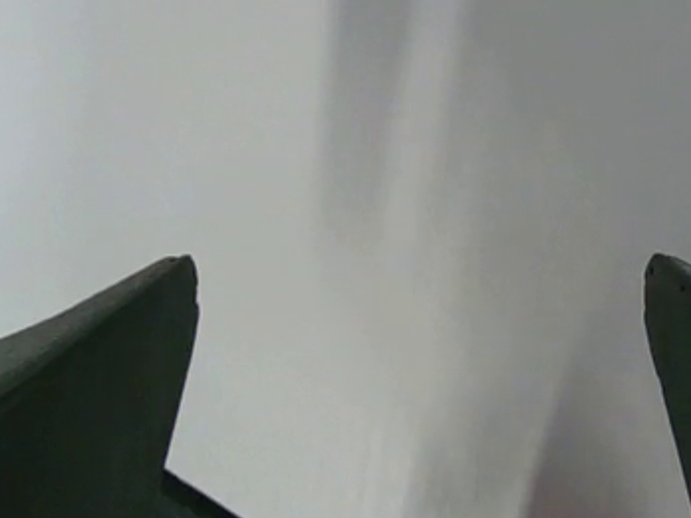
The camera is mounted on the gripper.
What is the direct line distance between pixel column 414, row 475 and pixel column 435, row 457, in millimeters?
13 millimeters
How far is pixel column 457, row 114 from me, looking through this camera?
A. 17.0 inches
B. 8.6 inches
B
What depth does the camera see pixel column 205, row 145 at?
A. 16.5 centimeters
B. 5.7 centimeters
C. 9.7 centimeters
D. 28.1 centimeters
D
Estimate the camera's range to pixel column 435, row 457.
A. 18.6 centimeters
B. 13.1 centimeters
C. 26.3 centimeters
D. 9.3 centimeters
C
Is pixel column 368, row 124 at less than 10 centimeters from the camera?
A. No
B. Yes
A
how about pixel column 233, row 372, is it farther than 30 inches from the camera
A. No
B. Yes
A
